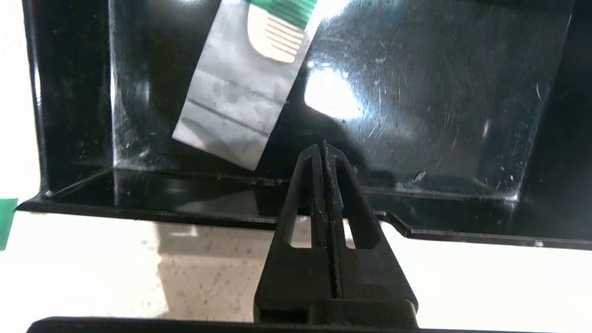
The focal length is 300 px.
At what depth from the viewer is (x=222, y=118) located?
0.479ft

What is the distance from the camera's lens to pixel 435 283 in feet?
0.565

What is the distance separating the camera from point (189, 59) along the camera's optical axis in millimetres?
139

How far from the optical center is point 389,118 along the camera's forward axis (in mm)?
153

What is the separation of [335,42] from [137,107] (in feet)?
0.323

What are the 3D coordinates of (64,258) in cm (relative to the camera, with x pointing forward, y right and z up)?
(15.1, -11.8, -4.7)

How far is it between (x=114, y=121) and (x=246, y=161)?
0.065 meters

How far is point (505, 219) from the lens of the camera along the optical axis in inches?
5.50

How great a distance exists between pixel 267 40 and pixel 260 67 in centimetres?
1.3

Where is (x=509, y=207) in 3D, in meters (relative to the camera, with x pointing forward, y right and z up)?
(0.154, 0.110, -0.021)

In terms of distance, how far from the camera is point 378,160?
15.7 cm

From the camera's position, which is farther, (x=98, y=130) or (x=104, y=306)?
(x=104, y=306)

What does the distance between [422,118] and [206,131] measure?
0.355ft

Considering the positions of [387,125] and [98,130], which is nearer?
[98,130]

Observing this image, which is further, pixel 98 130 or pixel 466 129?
pixel 466 129

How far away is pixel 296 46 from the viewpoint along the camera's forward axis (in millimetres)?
141

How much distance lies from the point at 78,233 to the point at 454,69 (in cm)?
20.6

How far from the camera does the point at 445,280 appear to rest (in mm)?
172

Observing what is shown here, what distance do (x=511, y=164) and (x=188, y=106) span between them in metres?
0.172

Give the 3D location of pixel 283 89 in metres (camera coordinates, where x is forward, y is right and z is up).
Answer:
(0.146, -0.006, 0.038)

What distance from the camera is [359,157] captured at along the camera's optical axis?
156mm
